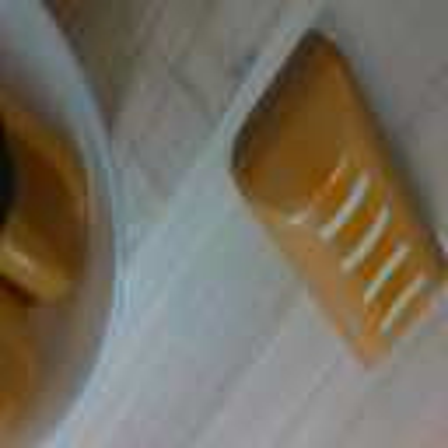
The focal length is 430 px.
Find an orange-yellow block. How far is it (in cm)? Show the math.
Location: (323, 176)
Edge pixels: (274, 239), (402, 174)
Apparent size = √((402 − 274)² + (239 − 174)²) = 144 px
True size ≈ 5.1 cm
Depth = focal length × true size / apparent size = 430 × 5.1 / 144 = 15.2 cm
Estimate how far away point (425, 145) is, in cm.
17.8
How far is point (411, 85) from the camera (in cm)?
16.9
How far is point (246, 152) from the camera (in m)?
0.159
